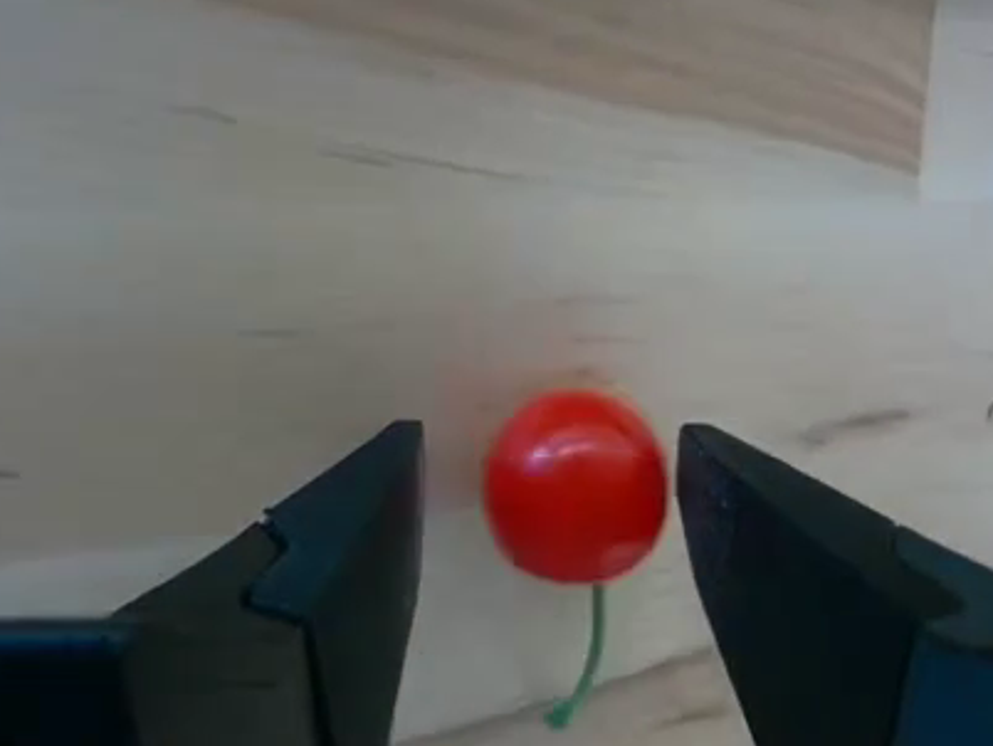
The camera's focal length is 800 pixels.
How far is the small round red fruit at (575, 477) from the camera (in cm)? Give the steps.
Real span ~ 2.8 cm
Endpoints: (575, 391), (575, 581)
Span in pixels = 581 - 391 = 190 px
Depth = focal length * real span / span in pixels = 800 * 2.8 / 190 = 11.8 cm
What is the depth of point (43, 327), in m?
0.10
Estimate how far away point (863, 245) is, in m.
0.14
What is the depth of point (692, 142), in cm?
13.1
